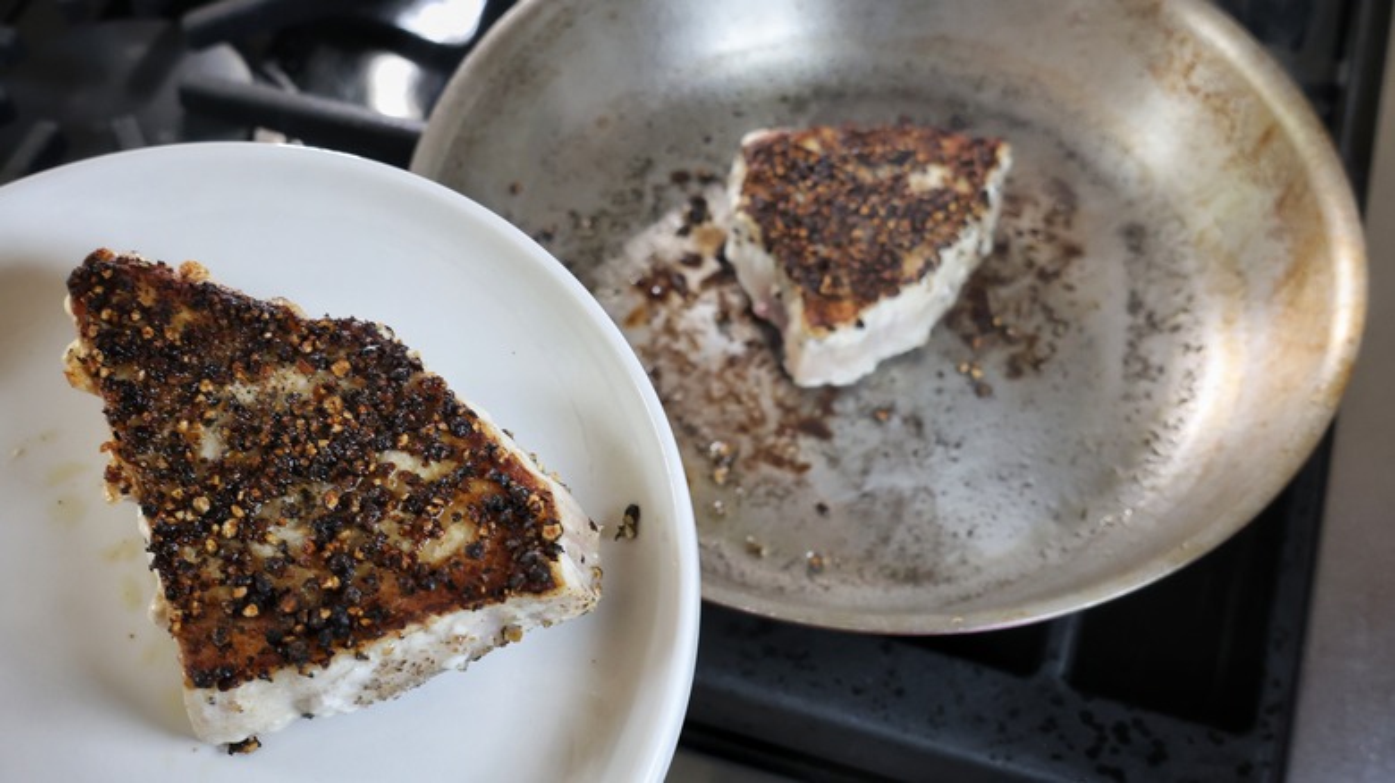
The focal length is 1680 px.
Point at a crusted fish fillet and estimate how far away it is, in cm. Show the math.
Location: (312, 497)
Opposite edges: (70, 310), (505, 642)
Apparent size = sqrt((505 - 70)^2 + (642 - 310)^2) = 547 px
Real size ≈ 11.0 cm
Depth = focal length * real size / apparent size = 1680 * 11.0 / 547 = 33.8 cm
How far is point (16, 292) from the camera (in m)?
0.354
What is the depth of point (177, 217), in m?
0.360
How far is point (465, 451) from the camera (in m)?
0.341
